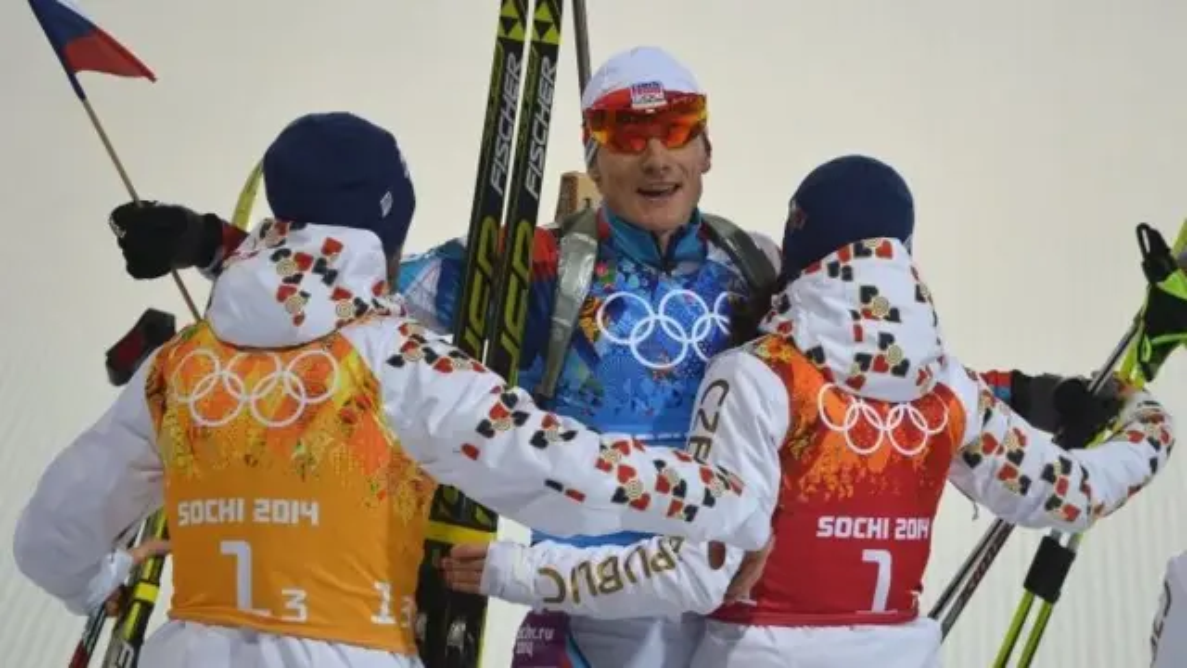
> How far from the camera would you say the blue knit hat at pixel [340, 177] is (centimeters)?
311.4 centimeters
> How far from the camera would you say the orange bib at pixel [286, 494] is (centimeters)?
301.8 centimeters
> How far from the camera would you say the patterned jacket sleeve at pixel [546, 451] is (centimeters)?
294.9 centimeters
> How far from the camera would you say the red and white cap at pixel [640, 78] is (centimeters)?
366.7 centimeters
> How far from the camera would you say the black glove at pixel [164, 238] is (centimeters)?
365.1 centimeters
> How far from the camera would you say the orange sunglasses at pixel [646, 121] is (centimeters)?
369.0 centimeters
